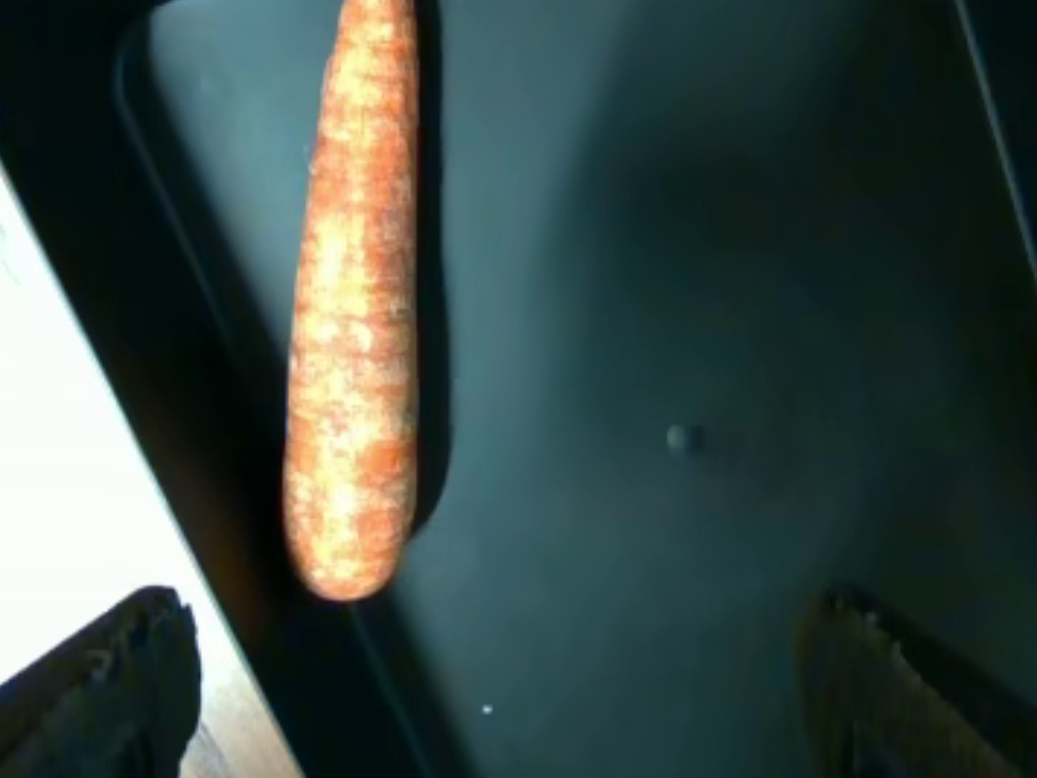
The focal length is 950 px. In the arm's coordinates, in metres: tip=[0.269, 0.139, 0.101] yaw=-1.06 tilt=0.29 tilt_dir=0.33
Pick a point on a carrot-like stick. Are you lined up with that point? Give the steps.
Carrot-like stick: at (348, 476)
Spot straight below the gripper: (456, 368)
Offset right in the picture ≈ -0.022 m
Offset up in the picture ≈ -0.015 m
Picture right, in the arm's axes = (cos(yaw), sin(yaw)) = (cos(-1.06), sin(-1.06)) = (0.489, -0.872)
Picture up, in the arm's axes = (-sin(yaw), cos(yaw)) = (0.872, 0.489)
Move = offset right × picture right + offset up × picture up = -0.022 × (0.489, -0.872) + (-0.015) × (0.872, 0.489) = (-0.024, 0.012) m
Goal = tip + move = (0.269, 0.139) + (-0.024, 0.012) = (0.245, 0.151) m
Length of the move = √((-0.024)² + 0.012²) = 0.027 m
Lined up (within 0.02 m)? 0.027 ≥ 0.02, so no
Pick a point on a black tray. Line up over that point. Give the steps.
Black tray: at (729, 263)
Spot straight below the gripper: (456, 368)
Offset right in the picture ≈ 0.058 m
Offset up in the picture ≈ 0.024 m
Picture right, in the arm's axes = (cos(yaw), sin(yaw)) = (cos(-1.06), sin(-1.06)) = (0.489, -0.872)
Picture up, in the arm's axes = (-sin(yaw), cos(yaw)) = (0.872, 0.489)
Move = offset right × picture right + offset up × picture up = 0.058 × (0.489, -0.872) + 0.024 × (0.872, 0.489) = (0.049, -0.039) m
Goal = tip + move = (0.269, 0.139) + (0.049, -0.039) = (0.318, 0.100) m
Length of the move = √(0.049² + (-0.039)²) = 0.063 m
Lined up before the move (within 0.02 m)? 0.063 ≥ 0.02, so no
